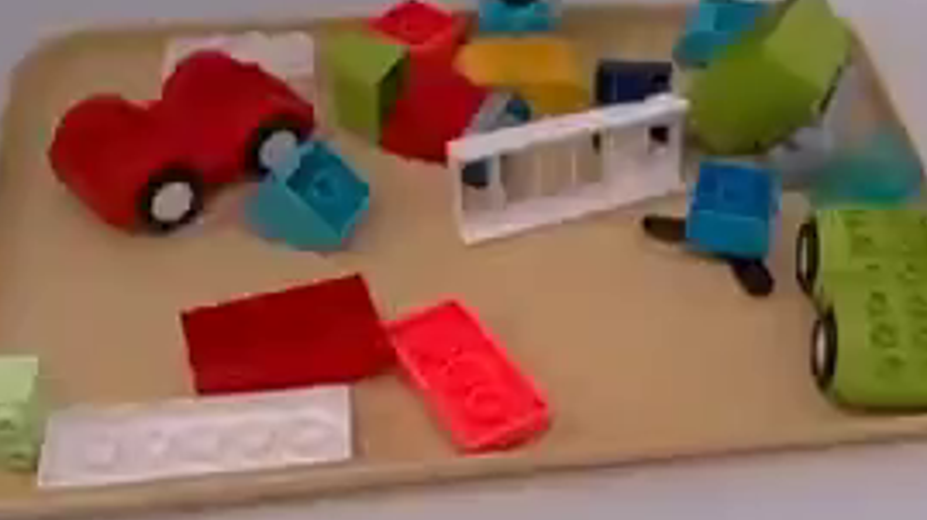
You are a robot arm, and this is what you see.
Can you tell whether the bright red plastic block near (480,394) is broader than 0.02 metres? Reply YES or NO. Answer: YES.
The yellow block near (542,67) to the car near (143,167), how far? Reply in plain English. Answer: Looks like 0.173 metres.
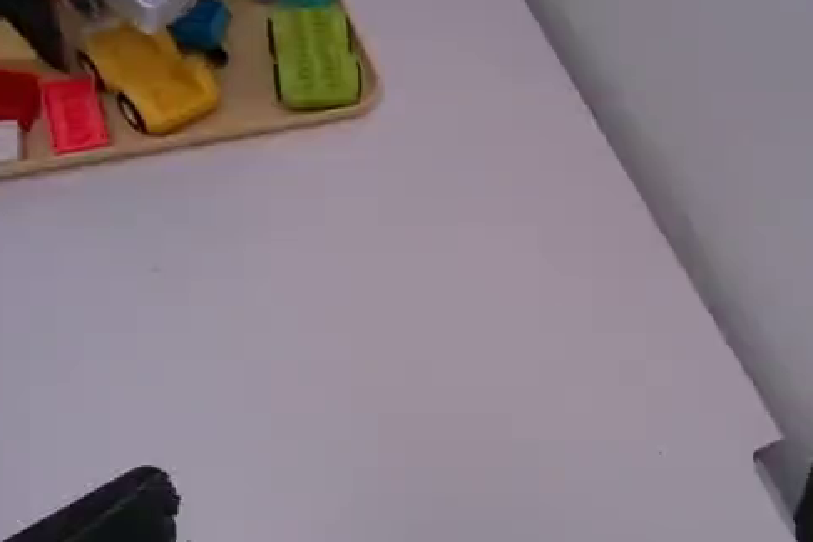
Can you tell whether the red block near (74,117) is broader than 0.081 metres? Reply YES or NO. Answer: NO.
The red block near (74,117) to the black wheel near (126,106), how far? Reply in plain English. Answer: Looks like 0.034 metres.
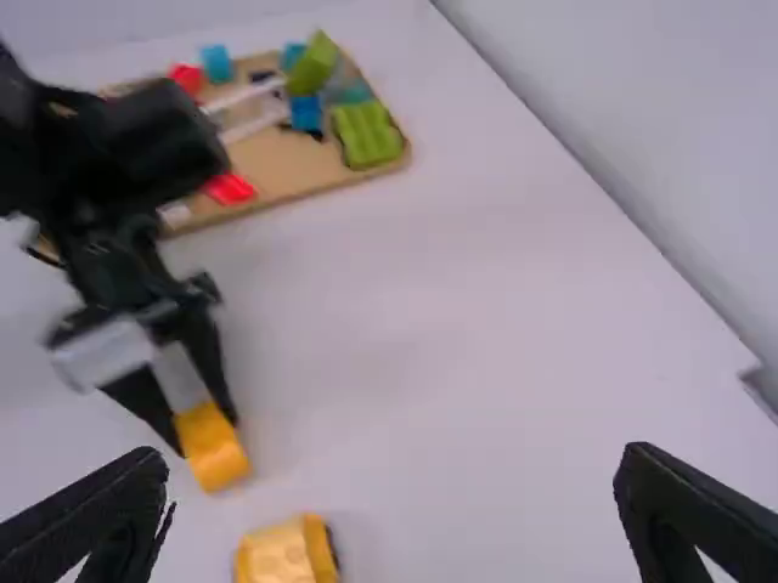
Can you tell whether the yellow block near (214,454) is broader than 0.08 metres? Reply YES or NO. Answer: NO.
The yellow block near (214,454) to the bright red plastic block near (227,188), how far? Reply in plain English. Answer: Looks like 0.273 metres.
